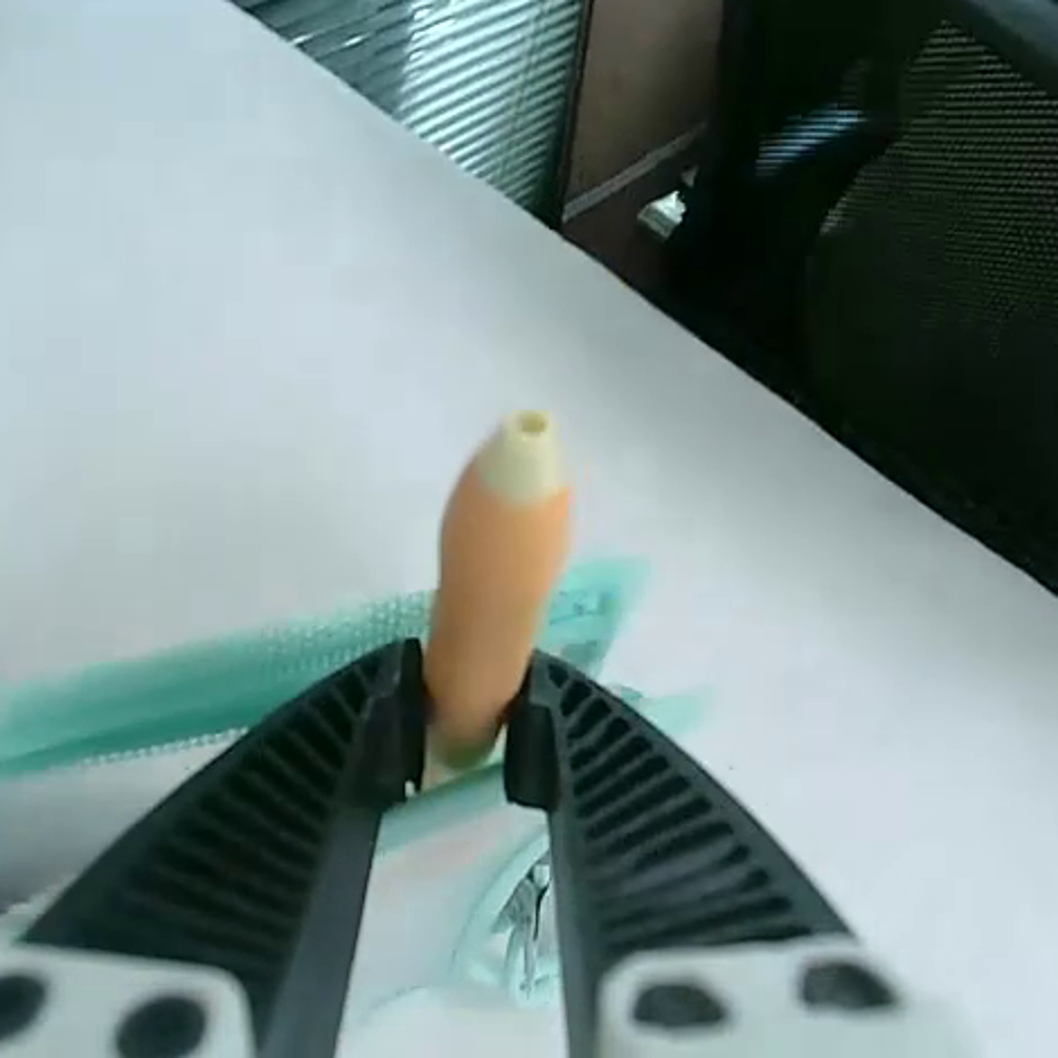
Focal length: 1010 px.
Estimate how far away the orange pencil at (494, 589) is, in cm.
12.7
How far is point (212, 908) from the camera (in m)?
0.089
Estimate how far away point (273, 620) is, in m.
0.351
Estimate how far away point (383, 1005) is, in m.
0.299
